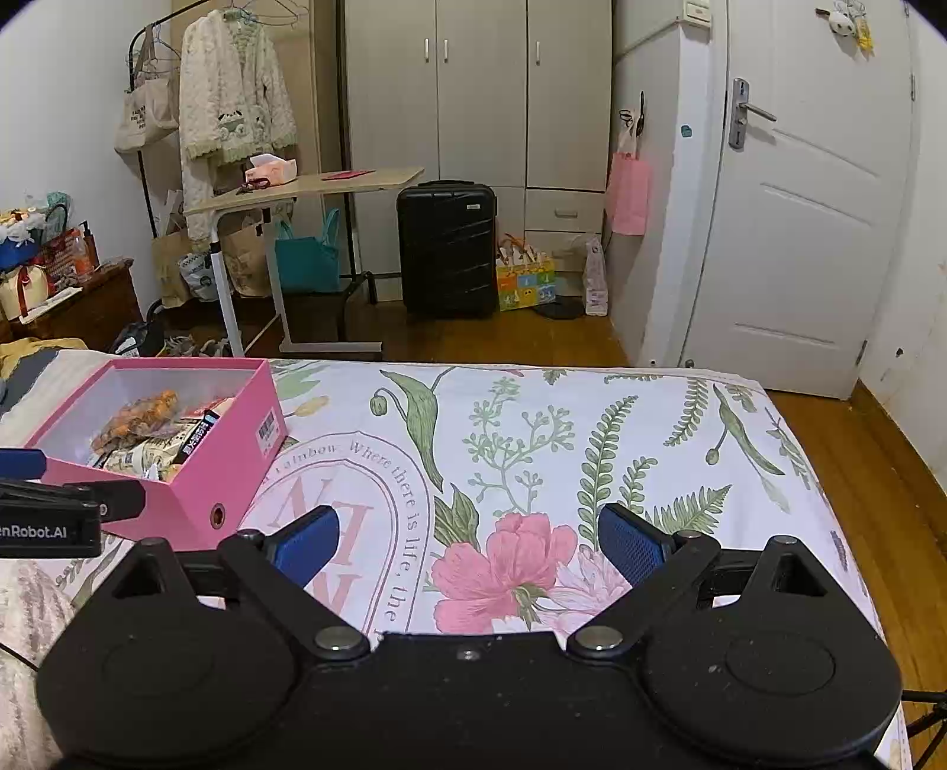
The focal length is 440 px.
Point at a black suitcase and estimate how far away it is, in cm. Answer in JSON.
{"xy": [445, 220], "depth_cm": 150.0}
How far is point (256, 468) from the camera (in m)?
0.439
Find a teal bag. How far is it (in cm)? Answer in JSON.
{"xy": [307, 263], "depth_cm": 150.8}
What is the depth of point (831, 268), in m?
1.048
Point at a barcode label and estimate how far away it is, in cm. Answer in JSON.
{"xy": [267, 431], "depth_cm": 46.6}
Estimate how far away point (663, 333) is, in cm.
132.4
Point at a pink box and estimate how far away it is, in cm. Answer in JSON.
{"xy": [202, 506], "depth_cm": 33.7}
